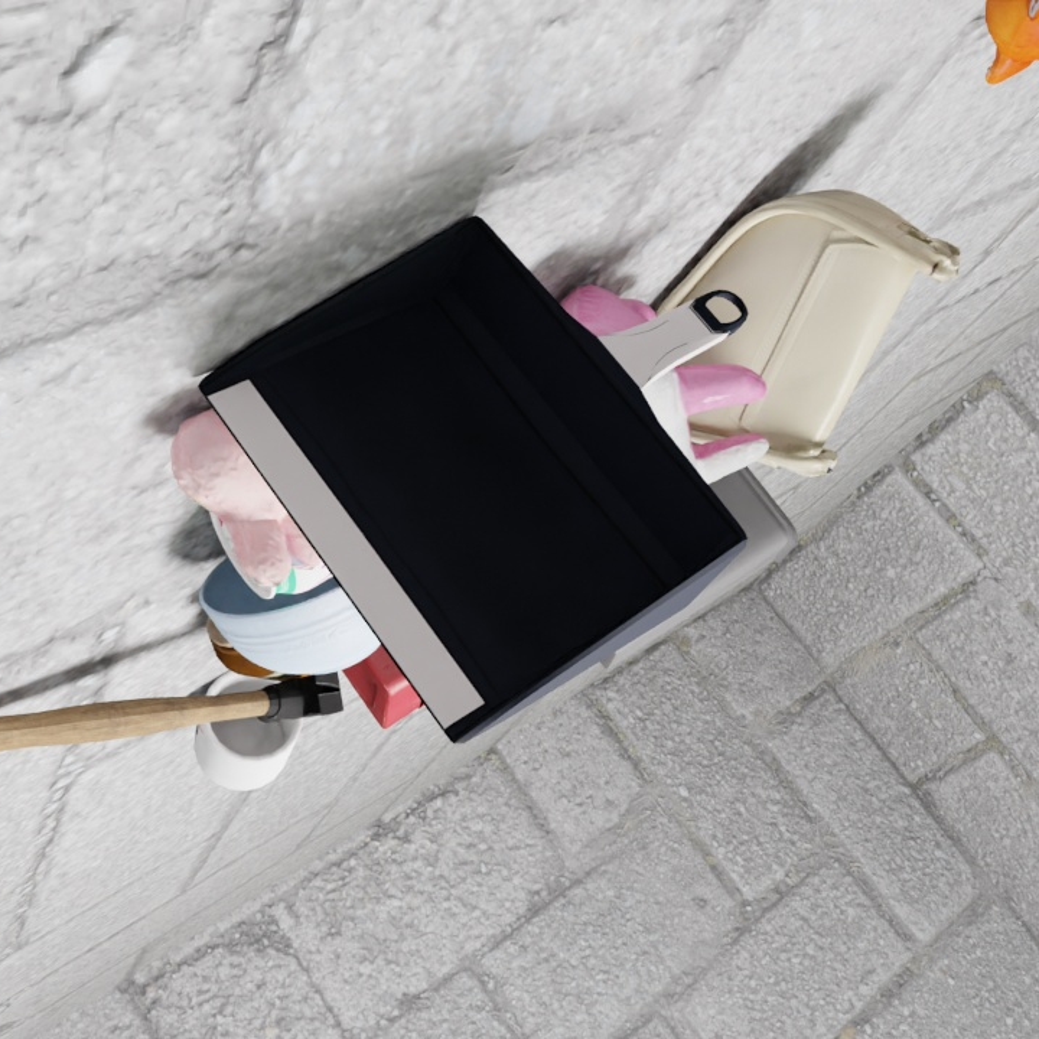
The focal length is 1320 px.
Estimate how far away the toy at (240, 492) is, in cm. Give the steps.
Opposite edges: (183, 421), (303, 591)
Real span ≈ 11.6 cm
Span in the image = √((303 - 183)² + (591 - 421)²) = 208 px
Depth = focal length × real span / span in the image = 1320 × 11.6 / 208 = 73.6 cm
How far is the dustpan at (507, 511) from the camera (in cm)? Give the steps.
Opposite edges: (348, 283), (608, 646)
Real span ≈ 23.6 cm
Span in the image = √((608 - 348)² + (646 - 283)²) = 447 px
Depth = focal length × real span / span in the image = 1320 × 23.6 / 447 = 69.7 cm
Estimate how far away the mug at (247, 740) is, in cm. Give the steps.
Opposite edges: (246, 676), (246, 792)
Real span ≈ 10.8 cm
Span in the image = 792 - 676 = 116 px
Depth = focal length × real span / span in the image = 1320 × 10.8 / 116 = 122.9 cm
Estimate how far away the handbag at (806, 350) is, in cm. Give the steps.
Opposite edges: (857, 192), (699, 438)
Real span ≈ 22.9 cm
Span in the image = √((857 - 699)² + (438 - 192)²) = 292 px
Depth = focal length × real span / span in the image = 1320 × 22.9 / 292 = 103.5 cm
